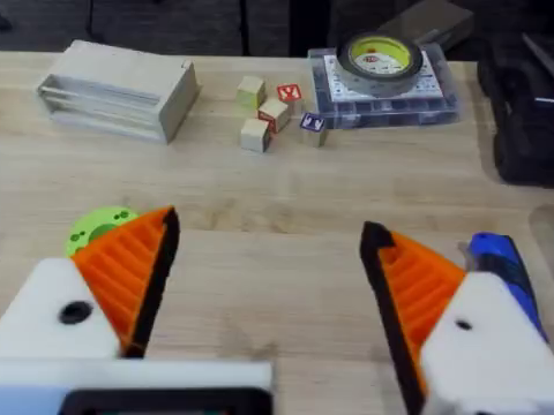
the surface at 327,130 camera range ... 571mm
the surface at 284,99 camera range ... 561mm
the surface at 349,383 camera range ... 399mm
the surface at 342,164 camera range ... 541mm
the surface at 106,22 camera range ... 2197mm
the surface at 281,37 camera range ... 2138mm
